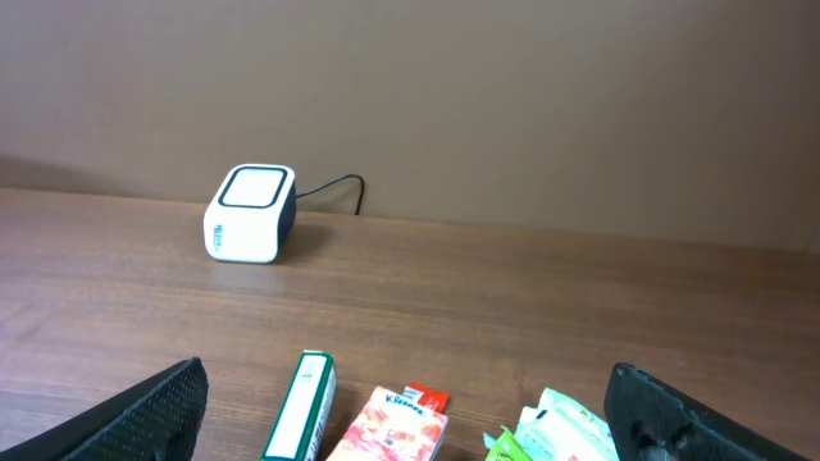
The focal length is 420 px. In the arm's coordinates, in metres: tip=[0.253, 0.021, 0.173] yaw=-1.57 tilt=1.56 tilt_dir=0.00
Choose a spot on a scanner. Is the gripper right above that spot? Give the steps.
Scanner: pixel (250, 213)
Going straight down, the gripper lands: below the picture
Error right in the picture ≈ -0.177 m
Error up in the picture ≈ 0.375 m
Picture right, in the arm's axes = (cos(yaw), sin(yaw)) = (cos(-1.57), sin(-1.57)) = (0.001, -1.000)
Picture up, in the arm's axes = (-sin(yaw), cos(yaw)) = (1.000, 0.001)
Move = error right × picture right + error up × picture up = -0.177 × (0.001, -1.000) + 0.375 × (1.000, 0.001) = (0.375, 0.177) m
New position = tip + move = (0.253, 0.021) + (0.375, 0.177) = (0.628, 0.198) m
Distance to move = √(0.375² + 0.177²) = 0.415 m
Lined up (within 0.02 m)? 0.415 ≥ 0.02, so no
